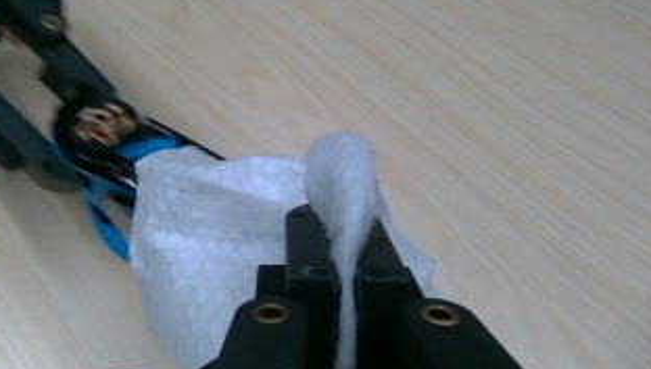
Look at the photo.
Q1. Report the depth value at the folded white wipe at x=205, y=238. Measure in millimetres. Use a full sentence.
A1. The camera's distance to the folded white wipe at x=205, y=238 comes out to 100 mm.

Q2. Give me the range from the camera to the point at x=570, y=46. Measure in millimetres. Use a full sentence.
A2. The point at x=570, y=46 has a depth from the camera of 317 mm.

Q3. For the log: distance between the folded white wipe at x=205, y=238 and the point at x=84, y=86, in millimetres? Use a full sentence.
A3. The distance separating the folded white wipe at x=205, y=238 and the point at x=84, y=86 is roughly 84 mm.

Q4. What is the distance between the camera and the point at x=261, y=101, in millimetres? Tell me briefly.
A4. The point at x=261, y=101 sits 244 mm from the camera.

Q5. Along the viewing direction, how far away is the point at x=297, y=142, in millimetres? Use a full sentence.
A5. The picture puts the point at x=297, y=142 at a depth of 229 mm.

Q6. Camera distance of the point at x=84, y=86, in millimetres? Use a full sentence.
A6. In this image, the depth of the point at x=84, y=86 is roughly 146 mm.

